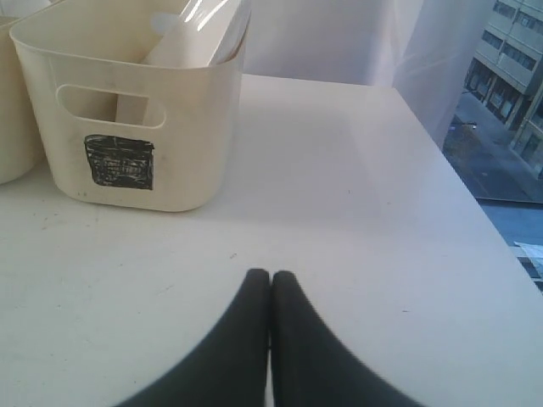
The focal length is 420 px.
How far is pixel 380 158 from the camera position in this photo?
0.525 m

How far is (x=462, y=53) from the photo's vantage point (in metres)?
0.751

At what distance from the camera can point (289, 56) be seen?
0.758 meters

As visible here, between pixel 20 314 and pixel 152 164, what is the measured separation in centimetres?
14.5

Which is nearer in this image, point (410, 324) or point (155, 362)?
point (155, 362)

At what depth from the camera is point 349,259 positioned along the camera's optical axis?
1.221 feet

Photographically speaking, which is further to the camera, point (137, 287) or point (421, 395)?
point (137, 287)

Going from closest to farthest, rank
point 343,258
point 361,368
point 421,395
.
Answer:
point 361,368, point 421,395, point 343,258

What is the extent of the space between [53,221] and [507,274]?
1.331ft

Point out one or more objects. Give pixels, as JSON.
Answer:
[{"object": "square bin", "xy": [128, 119]}]

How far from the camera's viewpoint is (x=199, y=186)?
39.2cm

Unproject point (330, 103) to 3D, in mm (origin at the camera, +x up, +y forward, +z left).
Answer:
(128, 653, -93)

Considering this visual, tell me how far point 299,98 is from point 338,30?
0.573ft

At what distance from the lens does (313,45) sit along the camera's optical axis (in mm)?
748

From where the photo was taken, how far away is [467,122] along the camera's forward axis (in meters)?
2.398

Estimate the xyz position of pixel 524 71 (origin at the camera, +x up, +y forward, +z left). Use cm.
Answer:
(62.1, 230.7, -138.8)

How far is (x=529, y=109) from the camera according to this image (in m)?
2.267

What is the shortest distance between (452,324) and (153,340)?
222 mm
